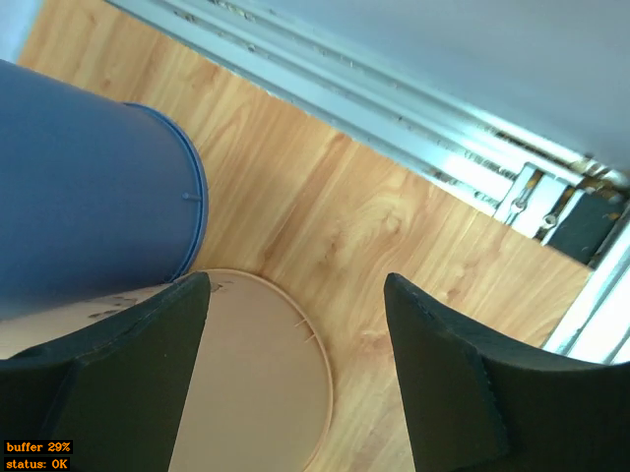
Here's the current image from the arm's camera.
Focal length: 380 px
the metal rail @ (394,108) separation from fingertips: 29 cm
